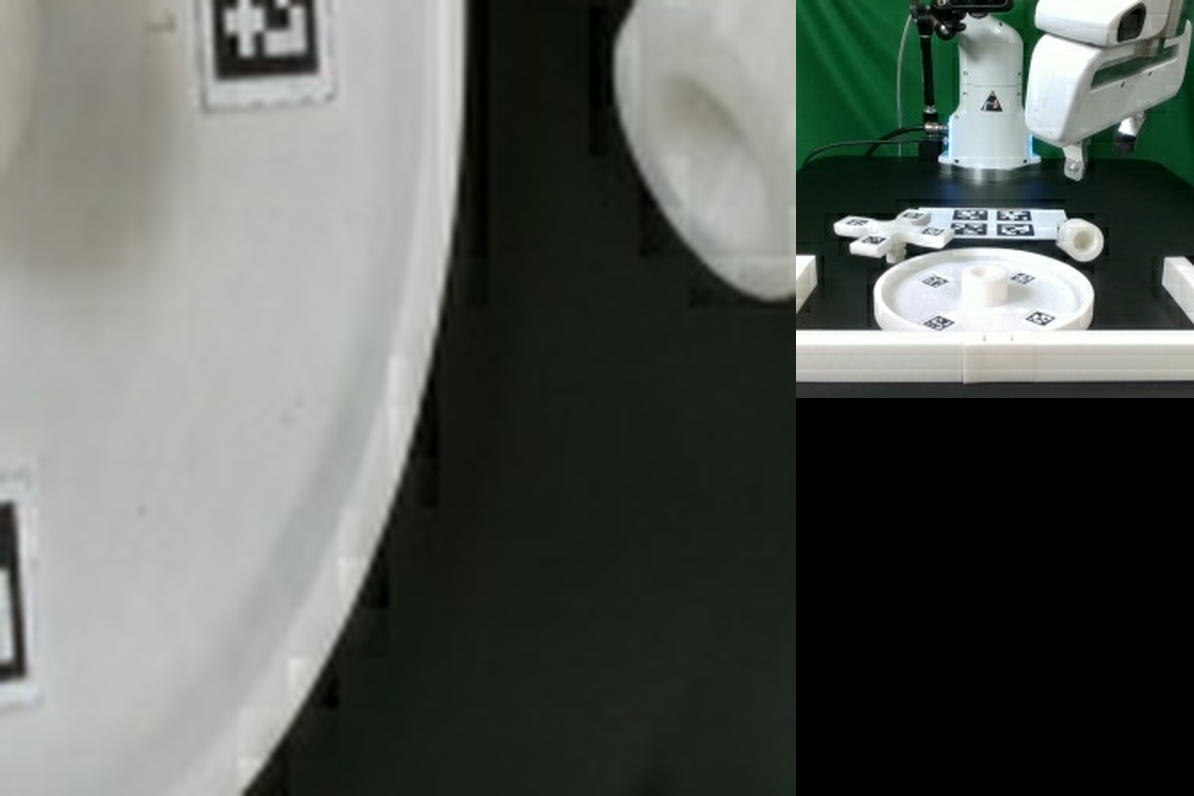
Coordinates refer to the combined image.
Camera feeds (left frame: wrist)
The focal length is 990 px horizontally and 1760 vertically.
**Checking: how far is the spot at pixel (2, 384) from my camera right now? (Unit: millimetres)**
Estimated at 198 mm.

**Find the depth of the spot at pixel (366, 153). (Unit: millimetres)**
202 mm from the camera.

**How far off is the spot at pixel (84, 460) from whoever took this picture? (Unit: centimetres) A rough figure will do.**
It's roughly 20 cm from the lens.

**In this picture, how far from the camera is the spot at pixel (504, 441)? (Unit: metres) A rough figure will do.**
About 0.21 m.

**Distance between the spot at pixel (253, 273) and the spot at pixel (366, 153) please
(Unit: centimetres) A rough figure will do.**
I'd say 3 cm.

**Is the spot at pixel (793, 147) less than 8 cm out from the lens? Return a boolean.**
false

